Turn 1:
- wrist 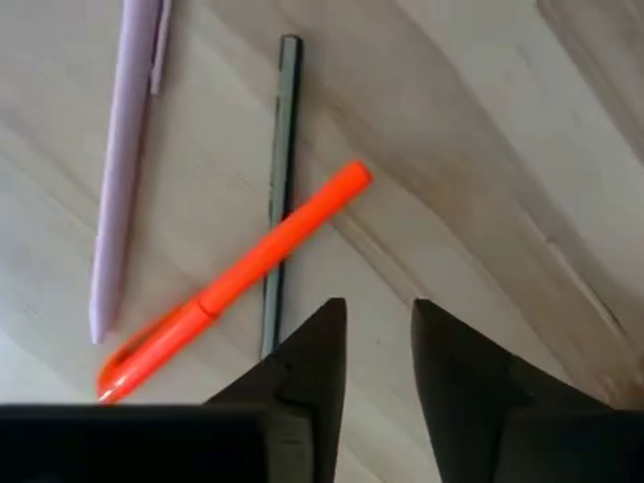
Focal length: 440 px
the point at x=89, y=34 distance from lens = 14.7 cm
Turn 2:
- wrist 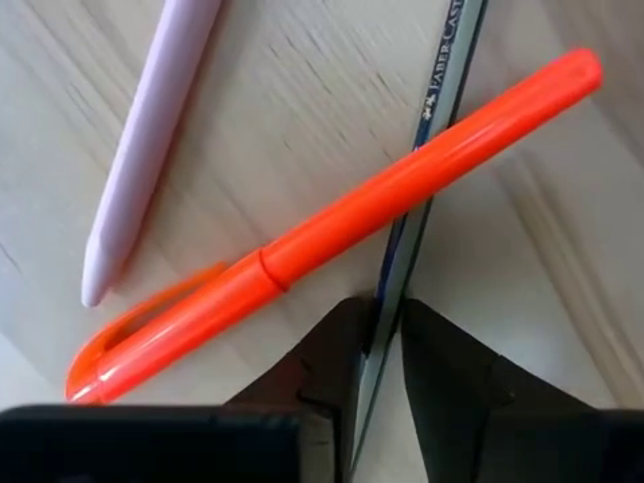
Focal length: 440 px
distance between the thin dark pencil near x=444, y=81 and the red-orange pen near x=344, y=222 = 3.7 cm
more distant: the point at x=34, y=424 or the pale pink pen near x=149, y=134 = the pale pink pen near x=149, y=134
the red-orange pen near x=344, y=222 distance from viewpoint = 8.7 cm
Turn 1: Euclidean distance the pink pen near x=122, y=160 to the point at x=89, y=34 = 4.2 cm
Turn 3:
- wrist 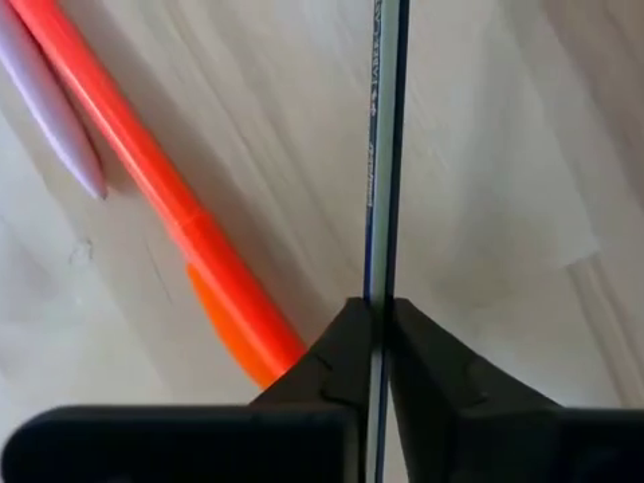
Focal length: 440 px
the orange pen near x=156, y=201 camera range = 12.3 cm
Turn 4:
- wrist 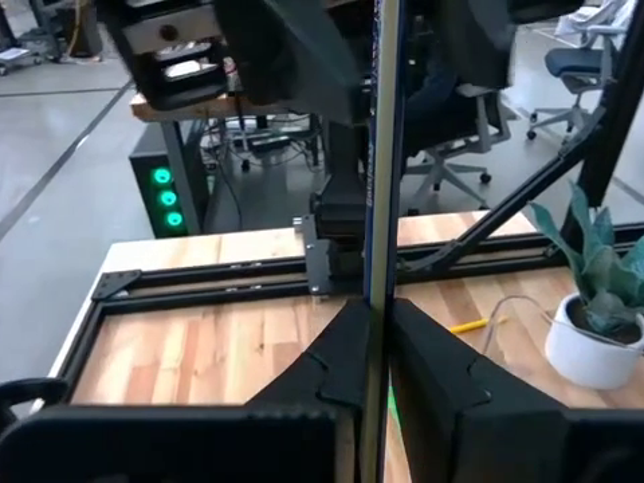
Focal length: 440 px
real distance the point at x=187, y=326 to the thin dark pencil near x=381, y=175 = 59.1 cm
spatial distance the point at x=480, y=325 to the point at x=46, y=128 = 424.6 cm
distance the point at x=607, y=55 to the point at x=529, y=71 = 125.9 cm
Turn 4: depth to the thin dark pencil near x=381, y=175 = 9.8 cm
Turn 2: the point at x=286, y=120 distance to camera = 9.7 cm
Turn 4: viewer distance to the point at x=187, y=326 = 63.4 cm
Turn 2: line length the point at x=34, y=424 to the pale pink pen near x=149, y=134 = 7.3 cm
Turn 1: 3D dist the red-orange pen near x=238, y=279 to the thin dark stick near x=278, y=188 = 3.6 cm
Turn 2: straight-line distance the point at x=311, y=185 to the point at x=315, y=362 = 4.4 cm
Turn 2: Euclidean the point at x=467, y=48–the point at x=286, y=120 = 4.1 cm
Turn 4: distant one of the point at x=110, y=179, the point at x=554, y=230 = the point at x=110, y=179
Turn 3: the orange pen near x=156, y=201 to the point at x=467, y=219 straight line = 8.8 cm
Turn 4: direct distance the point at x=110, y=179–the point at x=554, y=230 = 307.5 cm
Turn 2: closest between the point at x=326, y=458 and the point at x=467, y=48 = the point at x=326, y=458
